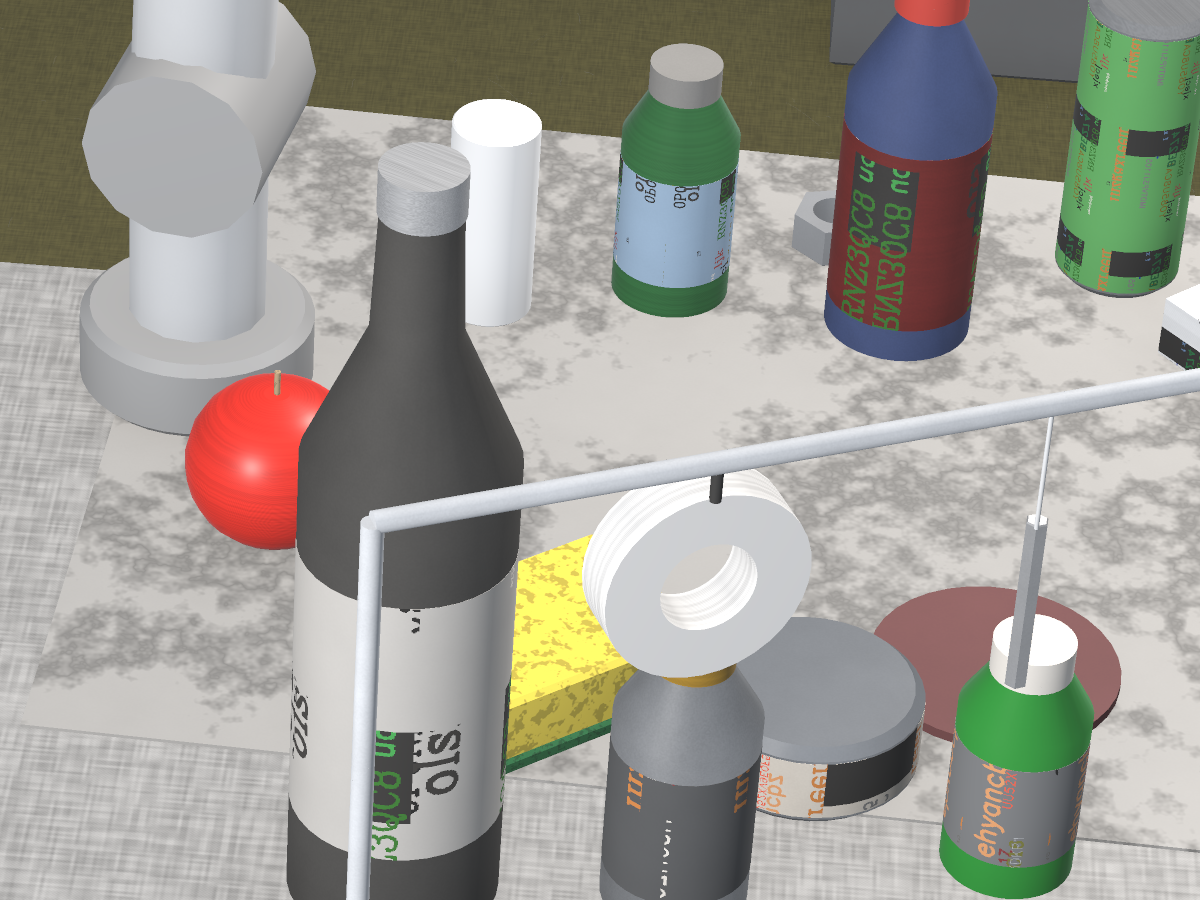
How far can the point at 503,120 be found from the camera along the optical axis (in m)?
2.03

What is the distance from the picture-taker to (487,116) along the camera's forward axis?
2.03 meters

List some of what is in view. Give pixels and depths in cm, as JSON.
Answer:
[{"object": "cylinder", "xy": [499, 207], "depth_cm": 203.3}]

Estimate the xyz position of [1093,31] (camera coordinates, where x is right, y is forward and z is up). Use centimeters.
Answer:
(20.3, 205.2, 17.2)

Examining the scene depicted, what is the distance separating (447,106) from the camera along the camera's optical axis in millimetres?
3383

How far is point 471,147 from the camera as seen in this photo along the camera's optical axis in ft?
6.63

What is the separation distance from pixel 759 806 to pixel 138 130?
36.1cm

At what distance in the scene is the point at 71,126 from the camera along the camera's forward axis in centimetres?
333.4

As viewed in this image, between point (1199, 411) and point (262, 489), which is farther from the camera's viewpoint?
point (1199, 411)

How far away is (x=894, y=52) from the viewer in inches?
78.75

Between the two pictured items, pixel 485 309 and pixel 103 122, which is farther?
pixel 485 309

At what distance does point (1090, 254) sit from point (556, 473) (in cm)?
26.8

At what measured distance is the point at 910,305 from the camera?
80.68 inches

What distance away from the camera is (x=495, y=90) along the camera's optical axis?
3.40 meters

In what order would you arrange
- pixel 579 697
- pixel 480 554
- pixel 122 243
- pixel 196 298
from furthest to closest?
1. pixel 122 243
2. pixel 196 298
3. pixel 579 697
4. pixel 480 554

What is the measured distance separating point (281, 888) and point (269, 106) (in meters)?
0.33

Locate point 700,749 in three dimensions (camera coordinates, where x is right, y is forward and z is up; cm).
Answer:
(3.5, 171.8, -10.3)

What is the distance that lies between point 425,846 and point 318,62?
5.723ft
